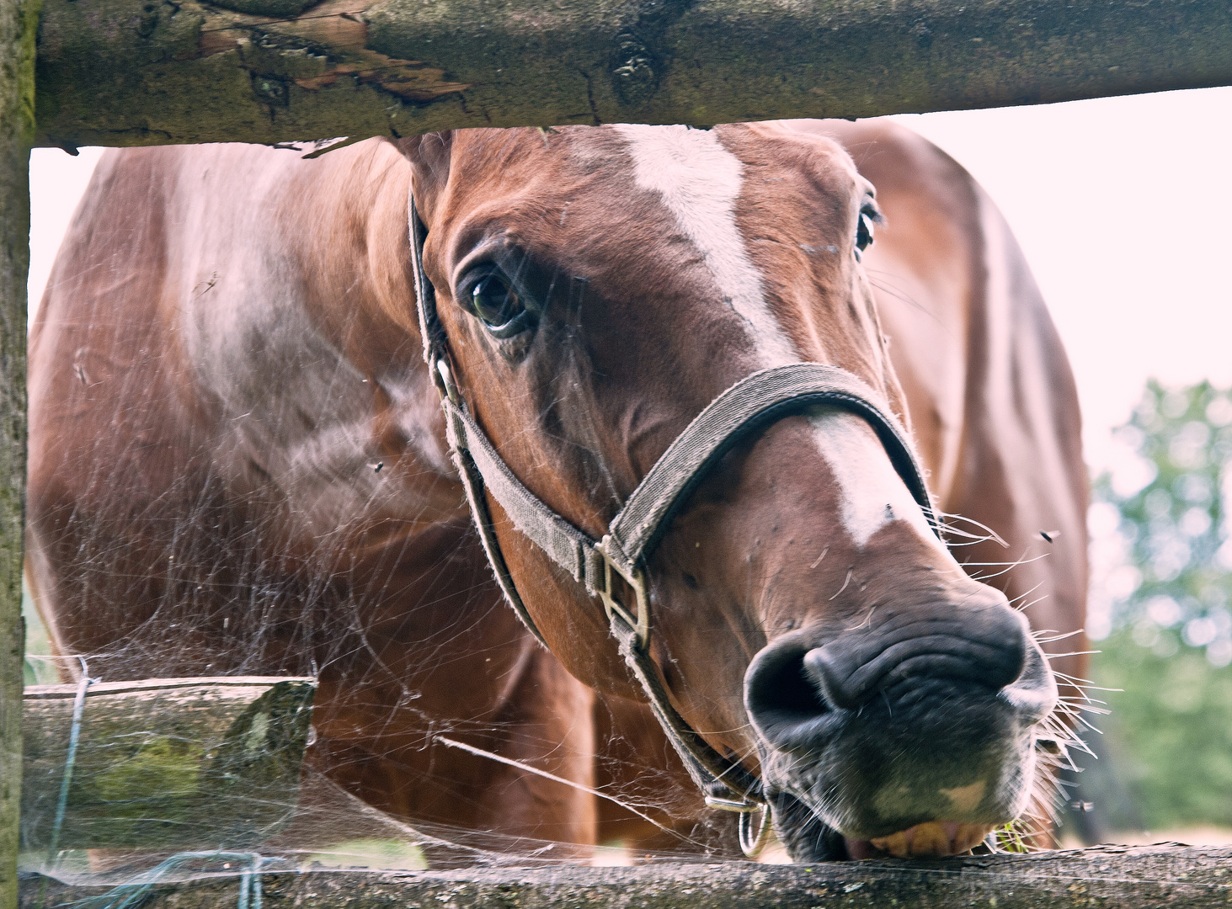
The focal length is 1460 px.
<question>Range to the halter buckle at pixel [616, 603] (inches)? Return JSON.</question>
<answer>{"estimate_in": 36.3}</answer>
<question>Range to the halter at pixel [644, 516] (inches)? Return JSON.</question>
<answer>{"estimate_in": 34.3}</answer>
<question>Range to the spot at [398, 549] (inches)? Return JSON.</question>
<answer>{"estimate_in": 51.9}</answer>
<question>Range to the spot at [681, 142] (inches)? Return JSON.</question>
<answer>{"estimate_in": 36.4}</answer>
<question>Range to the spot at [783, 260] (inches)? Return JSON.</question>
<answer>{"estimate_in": 34.7}</answer>
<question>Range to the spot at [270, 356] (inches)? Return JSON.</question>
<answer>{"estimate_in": 49.7}</answer>
